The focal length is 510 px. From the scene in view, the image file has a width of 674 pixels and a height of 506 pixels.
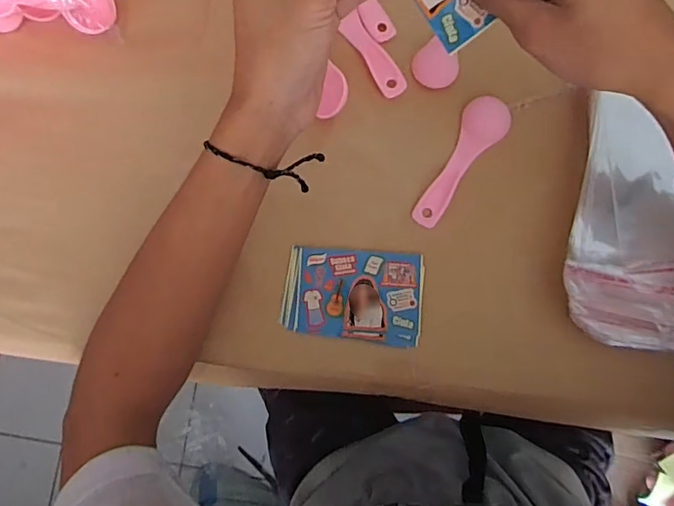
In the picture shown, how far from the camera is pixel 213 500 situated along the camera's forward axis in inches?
48.06

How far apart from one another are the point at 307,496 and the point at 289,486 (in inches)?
1.46

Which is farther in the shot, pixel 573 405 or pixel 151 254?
pixel 573 405

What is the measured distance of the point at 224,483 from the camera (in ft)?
4.030

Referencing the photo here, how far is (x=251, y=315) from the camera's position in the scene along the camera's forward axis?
0.391m

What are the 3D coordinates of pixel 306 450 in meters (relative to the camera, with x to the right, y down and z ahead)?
(-0.038, 0.244, 0.628)

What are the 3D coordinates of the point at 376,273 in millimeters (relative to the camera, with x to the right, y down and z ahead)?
(30, 15, 381)

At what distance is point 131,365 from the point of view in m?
0.334

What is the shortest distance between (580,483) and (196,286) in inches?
20.47

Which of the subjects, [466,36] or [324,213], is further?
[324,213]

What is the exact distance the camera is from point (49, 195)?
41.9 cm

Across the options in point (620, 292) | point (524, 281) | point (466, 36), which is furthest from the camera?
point (524, 281)

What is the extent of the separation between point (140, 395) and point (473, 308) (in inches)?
9.64

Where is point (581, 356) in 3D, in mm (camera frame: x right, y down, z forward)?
(190, 81, 395)

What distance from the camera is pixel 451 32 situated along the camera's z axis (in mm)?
307

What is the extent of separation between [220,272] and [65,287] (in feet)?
0.527

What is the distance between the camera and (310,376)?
396 millimetres

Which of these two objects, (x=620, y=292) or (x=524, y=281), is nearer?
(x=620, y=292)

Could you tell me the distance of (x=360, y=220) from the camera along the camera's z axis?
387mm

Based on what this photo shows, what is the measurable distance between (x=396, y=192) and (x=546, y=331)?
0.159 m

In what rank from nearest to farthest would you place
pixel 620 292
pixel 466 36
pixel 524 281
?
1. pixel 466 36
2. pixel 620 292
3. pixel 524 281

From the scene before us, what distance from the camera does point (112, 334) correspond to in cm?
33.7

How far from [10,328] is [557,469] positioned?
0.583 meters
